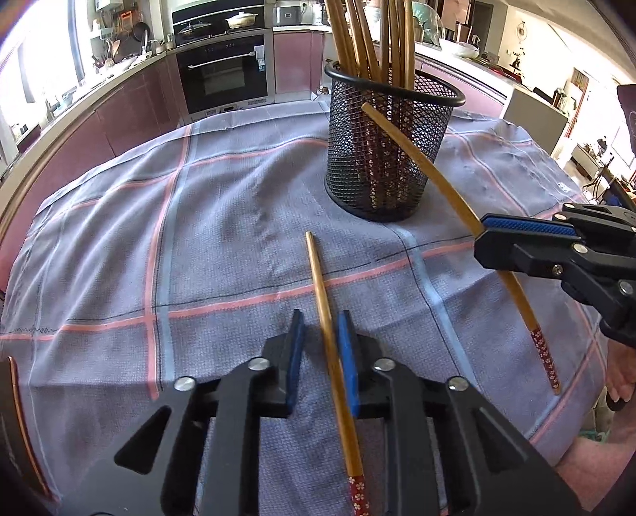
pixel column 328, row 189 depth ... 18.5cm
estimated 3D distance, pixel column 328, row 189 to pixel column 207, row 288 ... 11.4cm
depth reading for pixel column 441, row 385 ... 6.9cm
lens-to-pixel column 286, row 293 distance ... 13.8cm
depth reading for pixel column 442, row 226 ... 17.0cm
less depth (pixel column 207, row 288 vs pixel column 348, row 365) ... Pixel column 348, row 365
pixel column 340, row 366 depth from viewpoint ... 11.3cm
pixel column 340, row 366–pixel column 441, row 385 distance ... 5.6cm
